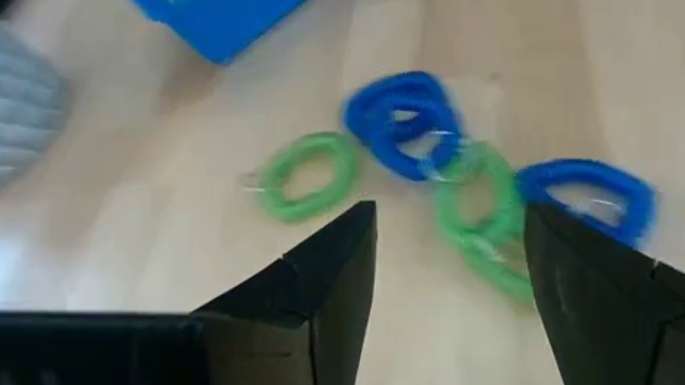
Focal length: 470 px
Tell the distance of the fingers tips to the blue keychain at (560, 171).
Roughly 118 millimetres.
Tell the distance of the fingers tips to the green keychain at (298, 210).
Roughly 142 millimetres.
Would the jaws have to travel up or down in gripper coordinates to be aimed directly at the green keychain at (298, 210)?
Down.
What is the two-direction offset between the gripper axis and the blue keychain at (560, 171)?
Right: 62 millimetres; down: 27 millimetres.
